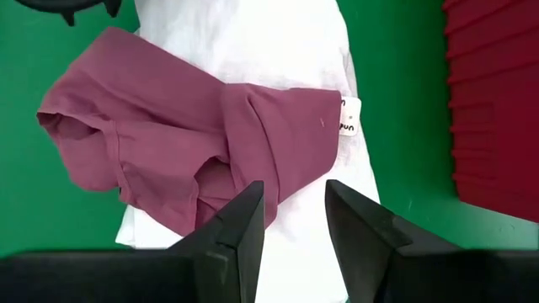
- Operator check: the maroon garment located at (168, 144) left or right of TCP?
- Confirmed: left.
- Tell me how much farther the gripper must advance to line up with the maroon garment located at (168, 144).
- 8.6 cm along the approach axis.
